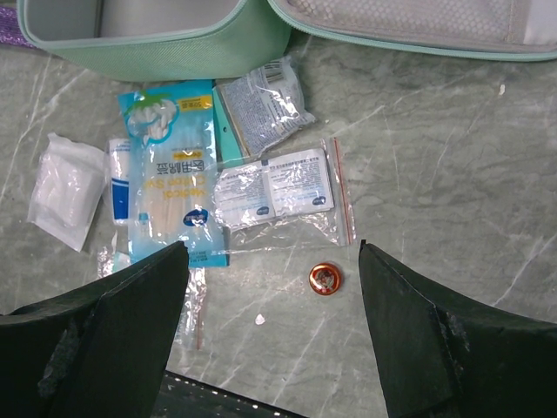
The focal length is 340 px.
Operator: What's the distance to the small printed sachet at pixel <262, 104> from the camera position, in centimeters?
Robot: Around 28.2 cm
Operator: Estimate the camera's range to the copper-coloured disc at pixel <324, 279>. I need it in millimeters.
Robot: Around 278 mm
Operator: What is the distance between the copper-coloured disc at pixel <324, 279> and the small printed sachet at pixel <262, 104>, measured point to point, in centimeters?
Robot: Around 15.1 cm
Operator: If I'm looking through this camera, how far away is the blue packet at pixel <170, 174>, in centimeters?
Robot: Around 31.2 cm
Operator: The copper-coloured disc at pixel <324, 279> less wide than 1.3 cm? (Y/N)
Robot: N
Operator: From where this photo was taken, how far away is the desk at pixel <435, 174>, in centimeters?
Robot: Around 25.9 cm
